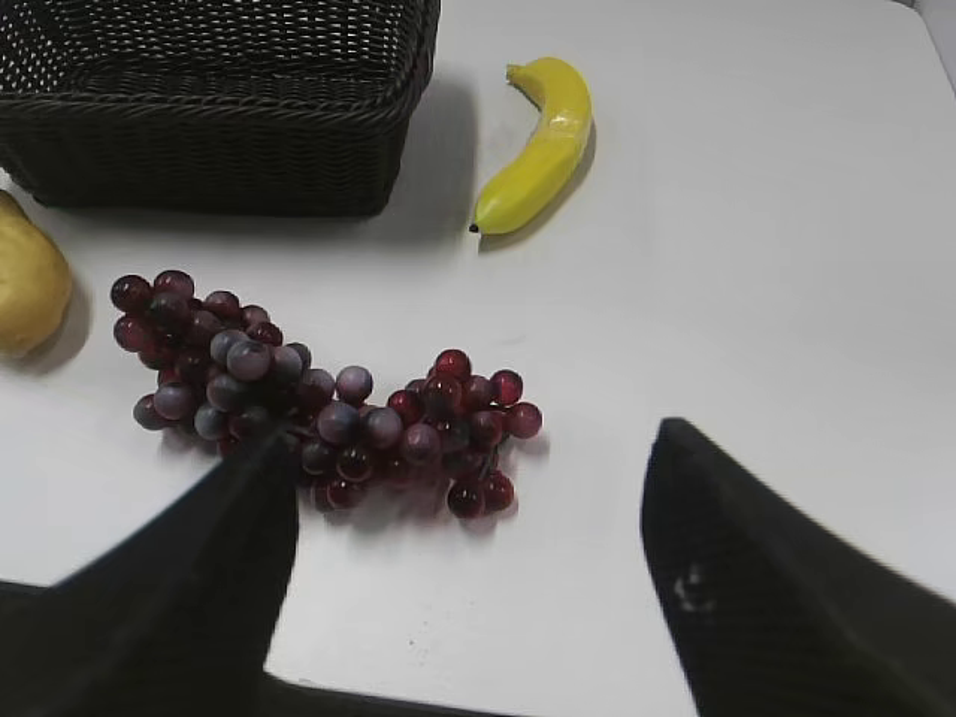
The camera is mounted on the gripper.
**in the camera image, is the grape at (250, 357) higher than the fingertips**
yes

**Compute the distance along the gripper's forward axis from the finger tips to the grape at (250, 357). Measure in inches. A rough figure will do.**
8

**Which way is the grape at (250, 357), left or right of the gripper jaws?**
left

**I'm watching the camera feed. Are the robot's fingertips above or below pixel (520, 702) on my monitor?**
above

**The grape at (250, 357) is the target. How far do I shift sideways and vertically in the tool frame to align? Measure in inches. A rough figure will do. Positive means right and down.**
-4, 3

